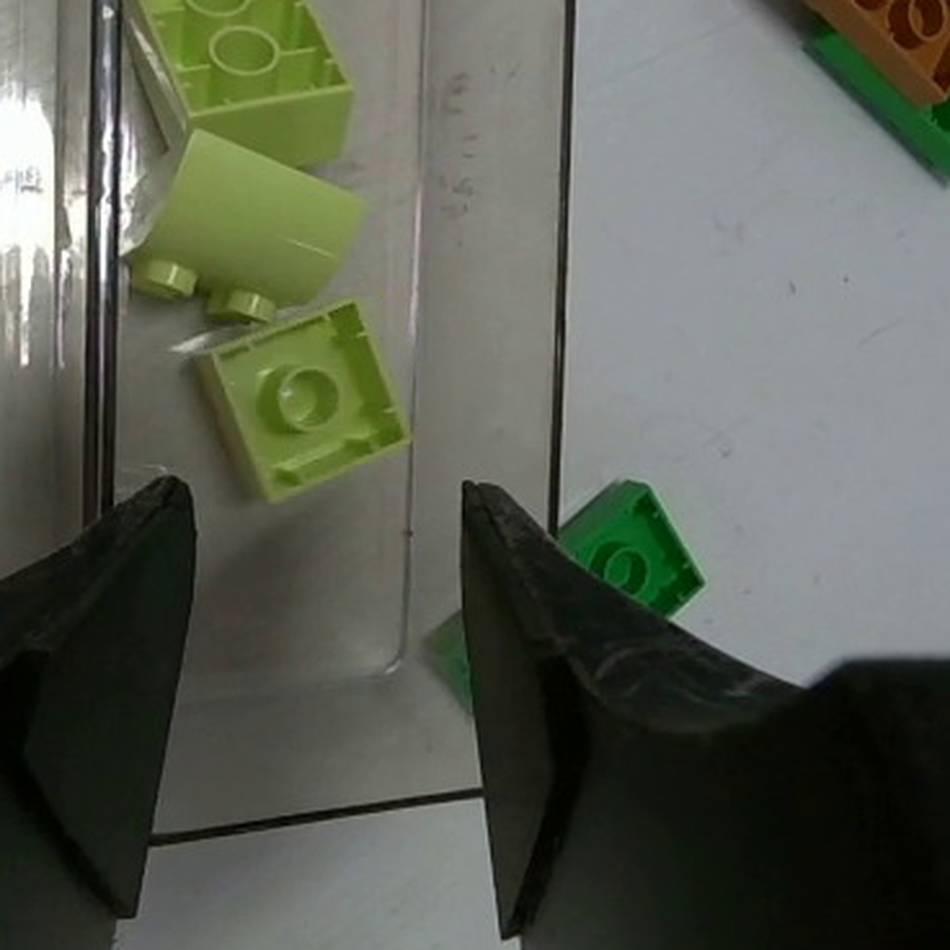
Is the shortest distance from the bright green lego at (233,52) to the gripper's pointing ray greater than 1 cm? Yes.
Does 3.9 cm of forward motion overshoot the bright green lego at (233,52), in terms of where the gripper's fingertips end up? No.
